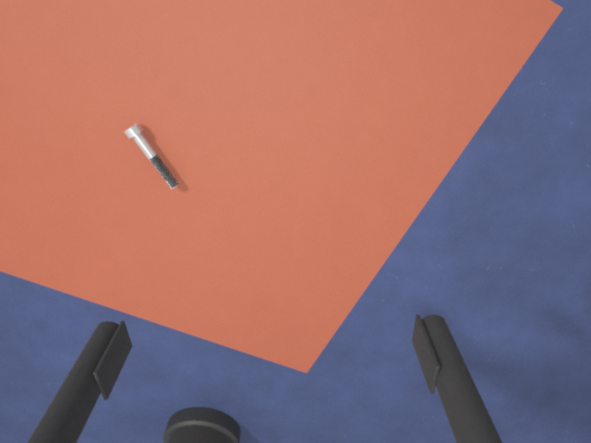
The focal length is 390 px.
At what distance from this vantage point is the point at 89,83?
0.280 meters

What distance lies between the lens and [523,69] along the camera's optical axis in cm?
26.8

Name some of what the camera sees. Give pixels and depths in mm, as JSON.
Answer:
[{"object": "bolt", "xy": [150, 153], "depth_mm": 295}]

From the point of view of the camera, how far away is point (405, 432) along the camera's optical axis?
0.472m

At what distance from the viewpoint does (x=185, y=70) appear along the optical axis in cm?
27.4

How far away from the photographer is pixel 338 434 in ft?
1.565

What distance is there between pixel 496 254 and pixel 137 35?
0.331 meters

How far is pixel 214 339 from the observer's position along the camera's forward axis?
40.2 centimetres

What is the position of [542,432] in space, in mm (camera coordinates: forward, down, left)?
(465, 250, -293)

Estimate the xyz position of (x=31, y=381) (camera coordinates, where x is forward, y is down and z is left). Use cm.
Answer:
(44.3, 18.1, 29.8)

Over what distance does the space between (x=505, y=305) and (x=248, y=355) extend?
0.851 ft

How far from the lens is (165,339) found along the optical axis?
0.404m

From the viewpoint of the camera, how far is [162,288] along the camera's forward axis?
37.1 centimetres

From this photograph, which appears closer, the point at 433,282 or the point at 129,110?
the point at 129,110

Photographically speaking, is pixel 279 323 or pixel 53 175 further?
pixel 279 323

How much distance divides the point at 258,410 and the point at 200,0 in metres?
0.418

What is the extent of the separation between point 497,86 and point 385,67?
8.0 cm

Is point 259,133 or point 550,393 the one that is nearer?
point 259,133
